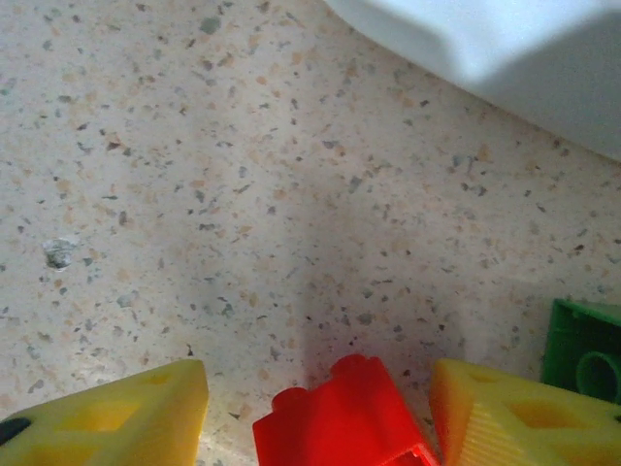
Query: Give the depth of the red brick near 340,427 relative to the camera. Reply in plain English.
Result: The depth is 8 cm.
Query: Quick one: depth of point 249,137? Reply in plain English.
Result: Depth: 10 cm.
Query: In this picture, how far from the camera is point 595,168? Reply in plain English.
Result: Approximately 10 cm.
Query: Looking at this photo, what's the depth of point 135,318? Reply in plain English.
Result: Its depth is about 10 cm.
